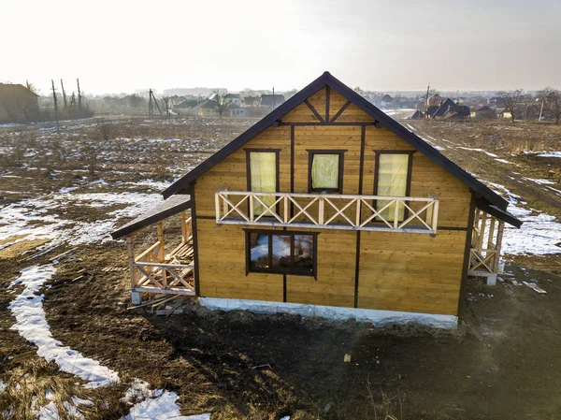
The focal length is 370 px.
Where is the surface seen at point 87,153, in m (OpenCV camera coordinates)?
(-22.34, -6.49, 43.16)

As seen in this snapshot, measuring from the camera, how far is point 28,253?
18.6m

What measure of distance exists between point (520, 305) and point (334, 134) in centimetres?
989

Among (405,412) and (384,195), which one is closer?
(405,412)

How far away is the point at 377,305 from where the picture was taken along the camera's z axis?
42.5ft

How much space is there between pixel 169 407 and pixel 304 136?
8.75 meters

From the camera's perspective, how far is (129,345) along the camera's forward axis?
12023 mm

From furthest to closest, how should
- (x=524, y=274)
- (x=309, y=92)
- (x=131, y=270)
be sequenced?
1. (x=524, y=274)
2. (x=131, y=270)
3. (x=309, y=92)

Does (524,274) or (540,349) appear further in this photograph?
(524,274)

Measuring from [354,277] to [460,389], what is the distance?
4.43m

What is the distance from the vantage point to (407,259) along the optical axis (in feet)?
40.9

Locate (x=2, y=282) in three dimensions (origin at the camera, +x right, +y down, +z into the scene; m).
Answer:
(-11.77, 3.05, 15.79)

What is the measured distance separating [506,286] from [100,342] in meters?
15.7

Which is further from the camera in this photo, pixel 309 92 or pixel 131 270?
pixel 131 270

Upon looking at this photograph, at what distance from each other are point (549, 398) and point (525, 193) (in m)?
23.5

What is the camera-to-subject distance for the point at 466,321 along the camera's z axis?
13.2 m

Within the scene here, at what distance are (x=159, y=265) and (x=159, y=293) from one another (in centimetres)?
123

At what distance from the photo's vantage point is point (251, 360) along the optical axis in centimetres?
1133

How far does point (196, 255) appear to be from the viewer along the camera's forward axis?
13672mm

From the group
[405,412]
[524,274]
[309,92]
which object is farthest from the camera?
[524,274]

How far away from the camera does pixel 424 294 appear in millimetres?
12617

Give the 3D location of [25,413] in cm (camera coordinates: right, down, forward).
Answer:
(-611, 489, 895)

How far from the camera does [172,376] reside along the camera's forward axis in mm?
10648
